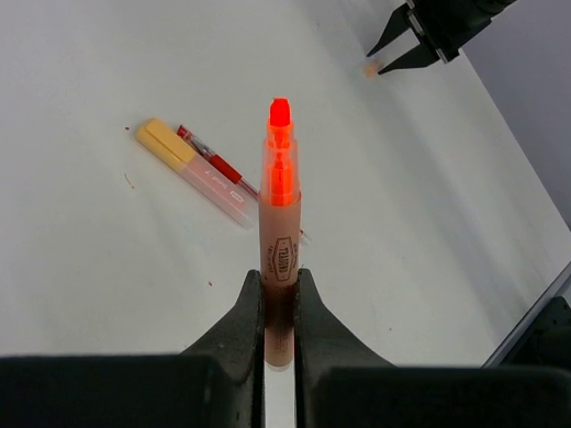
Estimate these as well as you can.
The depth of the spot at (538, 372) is 0.033 metres.
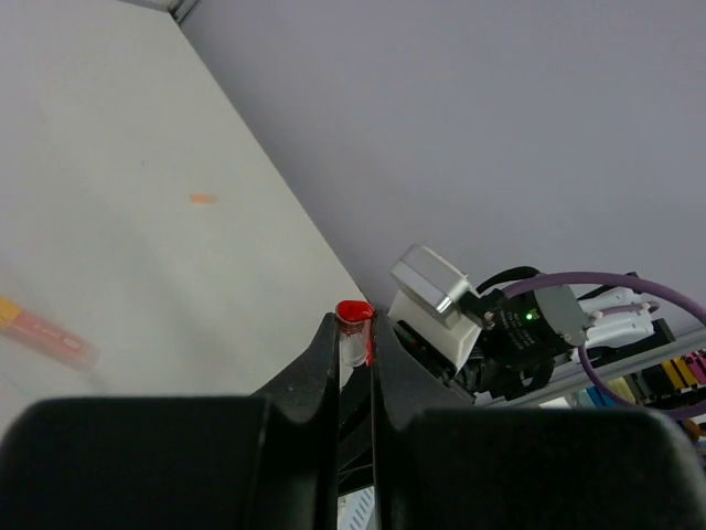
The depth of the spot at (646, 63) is 0.636 metres.
